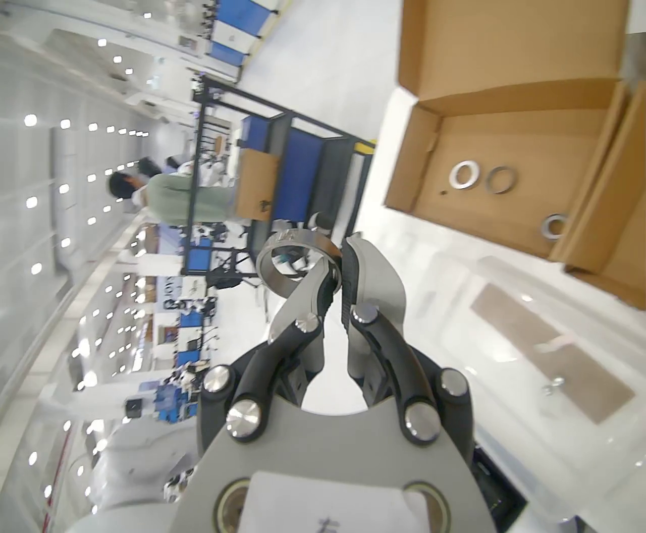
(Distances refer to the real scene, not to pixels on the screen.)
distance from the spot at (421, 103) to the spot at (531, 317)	42 centimetres
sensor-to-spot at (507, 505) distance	29 centimetres
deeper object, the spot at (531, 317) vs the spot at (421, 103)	The spot at (421, 103)
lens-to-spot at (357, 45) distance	191 centimetres
